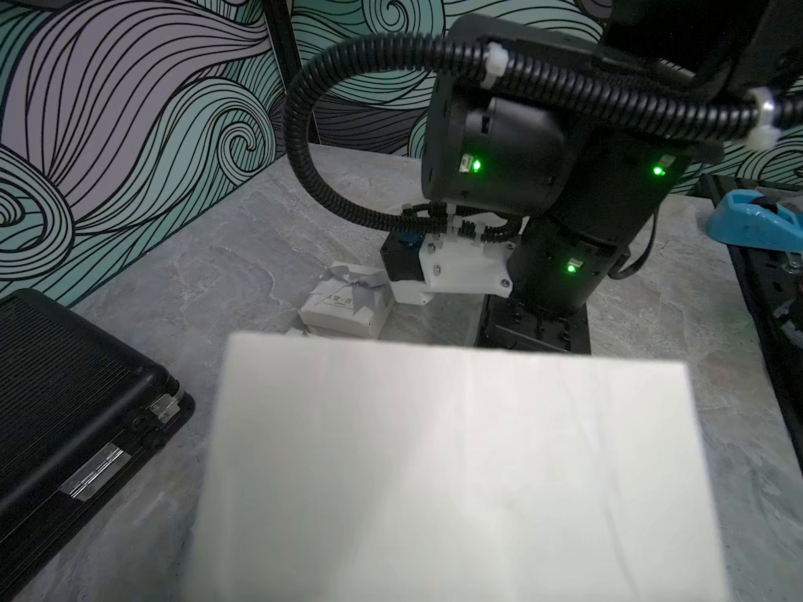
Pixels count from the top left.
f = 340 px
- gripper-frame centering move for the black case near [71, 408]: 0.247 metres left and 0.074 metres down
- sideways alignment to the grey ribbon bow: 0.061 metres left
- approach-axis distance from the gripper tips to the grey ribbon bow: 0.244 metres
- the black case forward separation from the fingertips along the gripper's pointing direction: 0.115 metres
